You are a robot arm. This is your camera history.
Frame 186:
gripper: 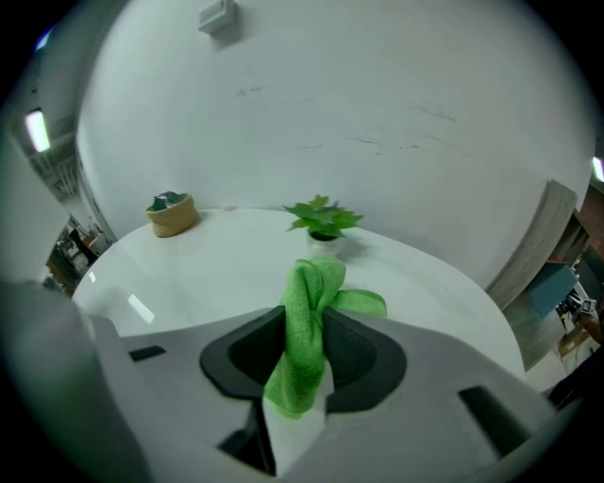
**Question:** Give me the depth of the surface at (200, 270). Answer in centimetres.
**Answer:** 23.7

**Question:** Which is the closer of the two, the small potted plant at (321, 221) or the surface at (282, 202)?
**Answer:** small potted plant at (321, 221)

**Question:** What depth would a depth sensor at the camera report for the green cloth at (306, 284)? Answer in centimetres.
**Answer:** 11.0

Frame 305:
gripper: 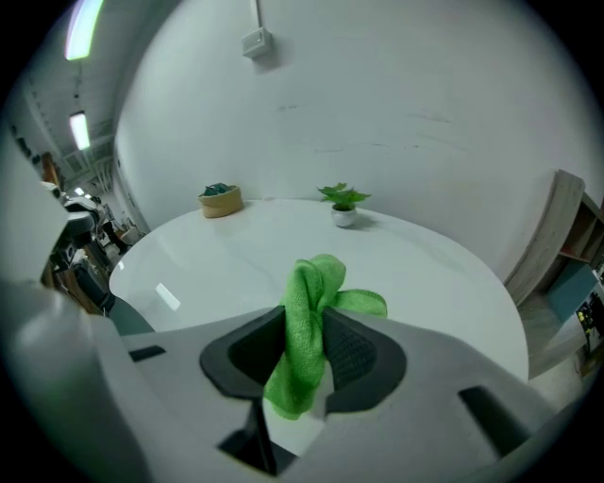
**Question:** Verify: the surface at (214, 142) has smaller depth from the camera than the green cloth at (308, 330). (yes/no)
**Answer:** No.

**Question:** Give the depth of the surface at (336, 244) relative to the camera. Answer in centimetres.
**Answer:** 28.5

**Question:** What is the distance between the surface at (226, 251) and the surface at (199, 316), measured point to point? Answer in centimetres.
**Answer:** 15.9

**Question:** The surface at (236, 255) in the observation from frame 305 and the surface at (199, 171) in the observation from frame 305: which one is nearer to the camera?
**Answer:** surface at (236, 255) in the observation from frame 305

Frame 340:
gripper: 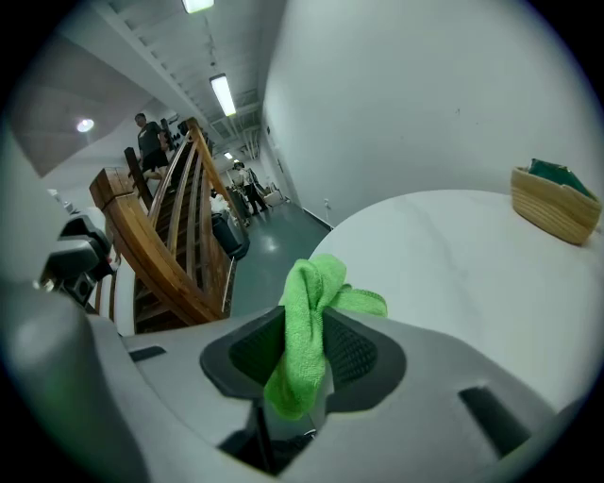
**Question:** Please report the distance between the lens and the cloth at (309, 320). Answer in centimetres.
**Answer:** 9.5

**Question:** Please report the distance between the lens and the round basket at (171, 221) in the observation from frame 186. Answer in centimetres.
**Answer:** 31.9

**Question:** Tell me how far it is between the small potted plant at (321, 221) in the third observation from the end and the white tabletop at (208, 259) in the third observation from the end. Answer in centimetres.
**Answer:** 24.3

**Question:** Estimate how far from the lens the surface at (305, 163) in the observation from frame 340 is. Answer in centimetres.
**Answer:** 159.5

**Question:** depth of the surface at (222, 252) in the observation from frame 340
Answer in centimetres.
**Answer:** 158.0

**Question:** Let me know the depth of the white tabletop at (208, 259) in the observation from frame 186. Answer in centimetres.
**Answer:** 26.2

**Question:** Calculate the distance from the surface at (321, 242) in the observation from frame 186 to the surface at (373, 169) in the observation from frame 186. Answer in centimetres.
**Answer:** 22.3

